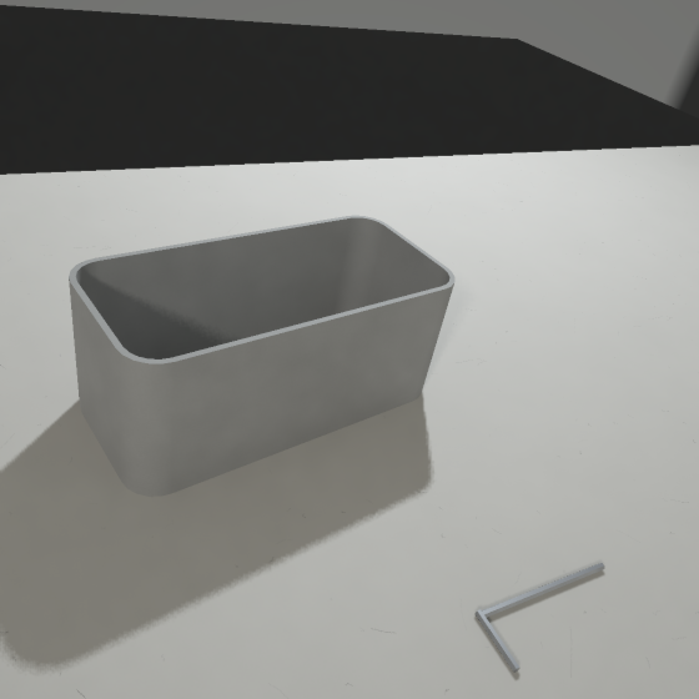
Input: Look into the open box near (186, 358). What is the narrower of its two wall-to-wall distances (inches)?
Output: 3.0
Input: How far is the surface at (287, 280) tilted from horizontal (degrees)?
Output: 90
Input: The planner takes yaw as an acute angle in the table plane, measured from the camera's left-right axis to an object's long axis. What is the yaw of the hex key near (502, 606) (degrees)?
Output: 27
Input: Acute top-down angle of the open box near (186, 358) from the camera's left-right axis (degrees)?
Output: 36
